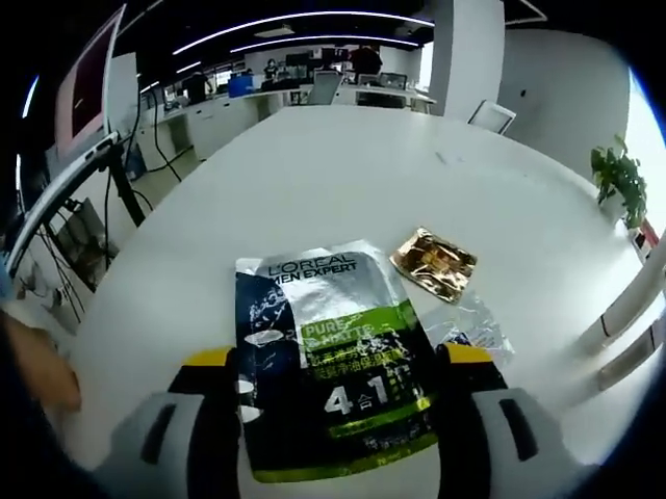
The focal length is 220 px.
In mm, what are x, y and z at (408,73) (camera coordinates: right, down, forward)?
(1768, -4358, 3934)

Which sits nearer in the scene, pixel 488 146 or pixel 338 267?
pixel 338 267

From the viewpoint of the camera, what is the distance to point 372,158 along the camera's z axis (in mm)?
322

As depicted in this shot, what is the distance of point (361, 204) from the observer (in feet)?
0.75

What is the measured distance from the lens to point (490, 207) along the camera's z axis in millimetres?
237

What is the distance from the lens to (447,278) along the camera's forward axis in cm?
15.7

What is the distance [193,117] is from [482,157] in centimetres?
277.7

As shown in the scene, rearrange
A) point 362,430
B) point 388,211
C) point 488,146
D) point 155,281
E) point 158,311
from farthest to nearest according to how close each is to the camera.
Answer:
point 488,146 → point 388,211 → point 155,281 → point 158,311 → point 362,430

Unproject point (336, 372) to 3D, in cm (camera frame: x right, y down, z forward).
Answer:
(0.0, 6.8, 10.7)

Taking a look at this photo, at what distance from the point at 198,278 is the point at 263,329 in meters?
0.08

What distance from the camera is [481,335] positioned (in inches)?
4.78

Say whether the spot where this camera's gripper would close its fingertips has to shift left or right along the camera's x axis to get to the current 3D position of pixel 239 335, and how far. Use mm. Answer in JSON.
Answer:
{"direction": "left", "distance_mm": 59}

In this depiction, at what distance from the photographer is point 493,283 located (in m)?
0.15

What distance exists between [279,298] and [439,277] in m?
0.12

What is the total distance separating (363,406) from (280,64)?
5.91 metres

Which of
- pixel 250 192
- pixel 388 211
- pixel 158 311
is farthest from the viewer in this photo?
pixel 250 192

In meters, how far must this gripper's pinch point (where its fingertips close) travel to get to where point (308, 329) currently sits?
0.01

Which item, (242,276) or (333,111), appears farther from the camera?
(333,111)

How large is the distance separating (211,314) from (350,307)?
9.9 centimetres

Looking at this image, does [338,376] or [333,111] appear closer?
[338,376]

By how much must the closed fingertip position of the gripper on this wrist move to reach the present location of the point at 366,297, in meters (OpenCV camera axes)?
(0.022, -0.018, 0.020)

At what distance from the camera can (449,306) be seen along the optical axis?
0.460ft

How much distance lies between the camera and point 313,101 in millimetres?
1614

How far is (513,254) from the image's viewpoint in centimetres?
17.7

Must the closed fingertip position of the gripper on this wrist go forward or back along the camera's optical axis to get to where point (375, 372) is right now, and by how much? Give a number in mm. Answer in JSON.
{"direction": "back", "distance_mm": 18}

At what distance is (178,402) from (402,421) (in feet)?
0.34

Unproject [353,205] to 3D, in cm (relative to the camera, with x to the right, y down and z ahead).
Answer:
(1.7, -4.6, 22.7)
